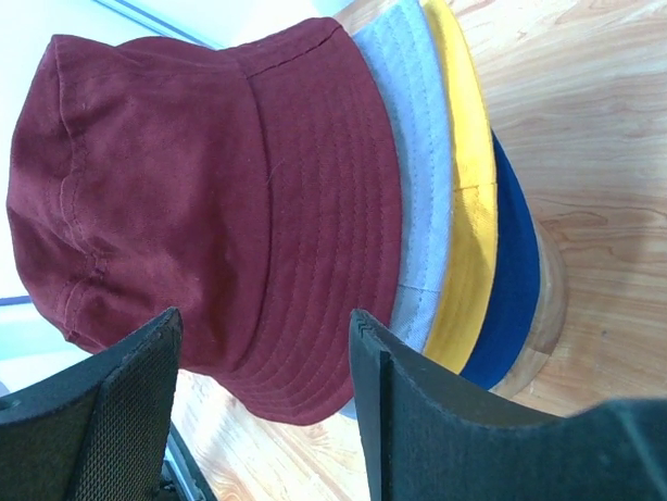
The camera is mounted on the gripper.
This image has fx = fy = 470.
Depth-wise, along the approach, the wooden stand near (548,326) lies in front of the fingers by 0.06 meters.
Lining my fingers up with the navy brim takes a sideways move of 0.11 meters right.
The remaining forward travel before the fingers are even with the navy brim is 0.04 meters.
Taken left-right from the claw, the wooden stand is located 0.16 meters right.
